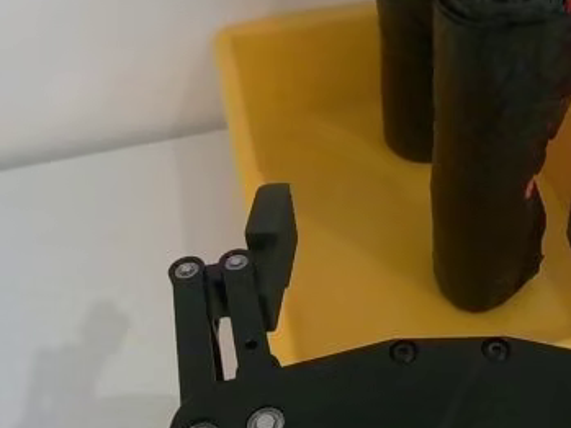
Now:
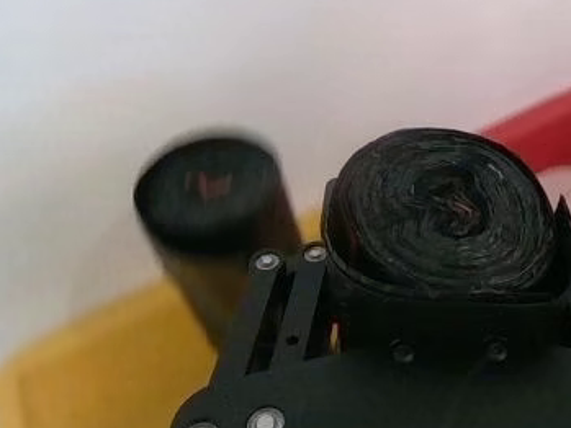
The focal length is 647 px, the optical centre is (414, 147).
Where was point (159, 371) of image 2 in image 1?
[328, 74]
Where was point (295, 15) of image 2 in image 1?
out of view
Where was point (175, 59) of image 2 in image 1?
out of view
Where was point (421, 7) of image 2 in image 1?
out of view
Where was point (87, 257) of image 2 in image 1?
out of view
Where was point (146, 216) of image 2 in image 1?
out of view
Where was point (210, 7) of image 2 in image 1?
out of view
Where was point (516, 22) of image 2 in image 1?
out of view
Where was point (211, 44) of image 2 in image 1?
out of view
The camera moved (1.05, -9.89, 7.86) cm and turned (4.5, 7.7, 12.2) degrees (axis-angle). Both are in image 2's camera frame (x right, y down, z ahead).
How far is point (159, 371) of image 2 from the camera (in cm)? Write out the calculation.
Same point in image 1: (328, 74)
Lens distortion: small
Corrected for the turn = (328, 74) rotated by (-4.5, -7.7, -12.2) degrees = (230, 153)
Disparity in y = 153 − 371 = -218 px
Pixels from centre = 153 − 147 = 6 px
Depth = (focal length × move down − pixels from centre × move ahead) / disparity = (647 × (-9.89) − 6 × 7.86) / (-218) = (-6398.83 − 47.16) / (-218) = -6445.99 / (-218) = 29.6 cm
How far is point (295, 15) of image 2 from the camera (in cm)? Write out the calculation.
Same point in image 1: out of view, so can't triangulate
Depth by eye ≈ 25.9 cm
